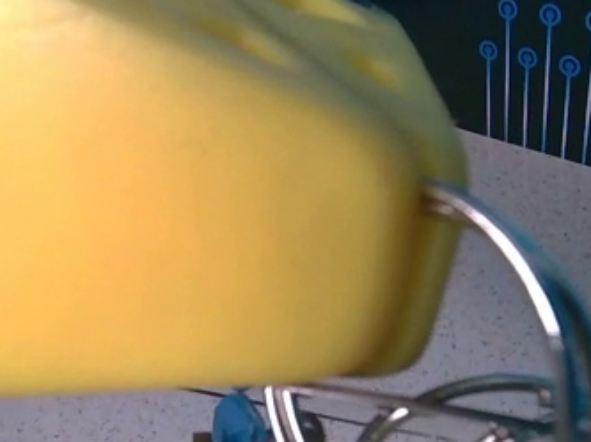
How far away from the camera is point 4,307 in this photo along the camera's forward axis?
0.039 m

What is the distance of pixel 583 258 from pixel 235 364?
54.2 cm

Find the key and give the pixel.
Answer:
(231,439)

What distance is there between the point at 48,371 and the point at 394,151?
0.024m

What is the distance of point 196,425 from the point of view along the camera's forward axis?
1.583 feet

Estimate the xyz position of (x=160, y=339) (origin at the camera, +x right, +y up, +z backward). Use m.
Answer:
(-0.008, -0.007, -0.040)

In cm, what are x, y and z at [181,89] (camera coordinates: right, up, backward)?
(-0.6, 0.7, -4.0)

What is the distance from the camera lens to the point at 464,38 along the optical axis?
64.7 cm

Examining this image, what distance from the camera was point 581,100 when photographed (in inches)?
23.43

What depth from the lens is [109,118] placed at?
3.9 centimetres

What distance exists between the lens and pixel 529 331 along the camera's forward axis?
0.495 meters

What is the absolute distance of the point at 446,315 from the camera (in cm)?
51.9

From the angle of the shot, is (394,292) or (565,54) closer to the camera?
(394,292)

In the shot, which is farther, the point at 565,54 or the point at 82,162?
the point at 565,54

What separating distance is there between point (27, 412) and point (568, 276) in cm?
42.4

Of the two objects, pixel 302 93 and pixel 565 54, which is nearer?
pixel 302 93

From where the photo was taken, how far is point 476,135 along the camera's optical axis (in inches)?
27.20
